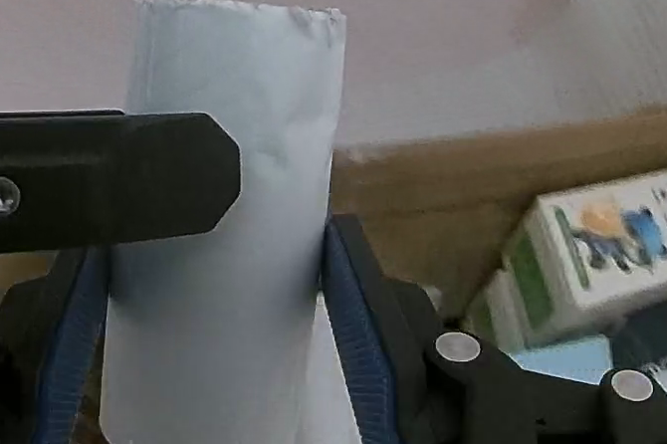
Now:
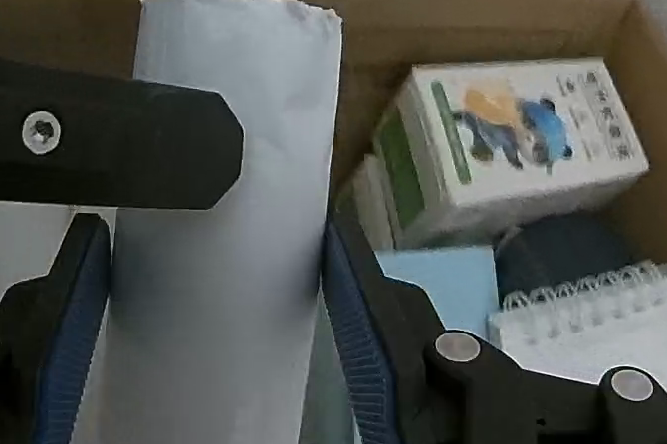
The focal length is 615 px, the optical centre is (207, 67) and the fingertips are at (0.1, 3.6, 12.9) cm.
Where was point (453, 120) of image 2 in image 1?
[573, 238]
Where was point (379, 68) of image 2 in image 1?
[507, 199]
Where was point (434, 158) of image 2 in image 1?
[559, 270]
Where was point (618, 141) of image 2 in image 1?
out of view
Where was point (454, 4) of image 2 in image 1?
[568, 141]
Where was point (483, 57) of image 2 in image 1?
[591, 179]
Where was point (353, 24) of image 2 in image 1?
[485, 165]
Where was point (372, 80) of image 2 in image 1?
[501, 208]
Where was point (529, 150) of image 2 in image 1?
[634, 255]
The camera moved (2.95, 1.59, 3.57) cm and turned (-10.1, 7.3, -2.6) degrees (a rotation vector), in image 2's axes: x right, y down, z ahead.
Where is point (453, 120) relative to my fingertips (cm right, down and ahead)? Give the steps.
In image 1: (573, 238)
Lens distortion: too large to triangulate
Depth by eye ≈ 17.1 cm
Right of the camera ≈ 7.3 cm
Down from the camera ≈ 1.6 cm
From the fingertips = (right, down, depth) − fingertips = (7.3, 1.6, 17.1) − (0.1, 3.6, 12.9) = (7.2, -2.0, 4.2) cm
Would the fingertips close on that exact spot? no
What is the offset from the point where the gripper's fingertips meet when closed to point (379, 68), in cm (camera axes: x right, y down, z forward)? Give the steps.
In image 1: (507, 199)
Lens distortion: too large to triangulate
Depth by eye ≈ 19.1 cm
Right of the camera ≈ 5.5 cm
Down from the camera ≈ 0.0 cm
From the fingertips = (right, down, depth) − fingertips = (5.5, 0.0, 19.1) − (0.1, 3.6, 12.9) = (5.4, -3.6, 6.2) cm
Would the fingertips close on that exact spot? no
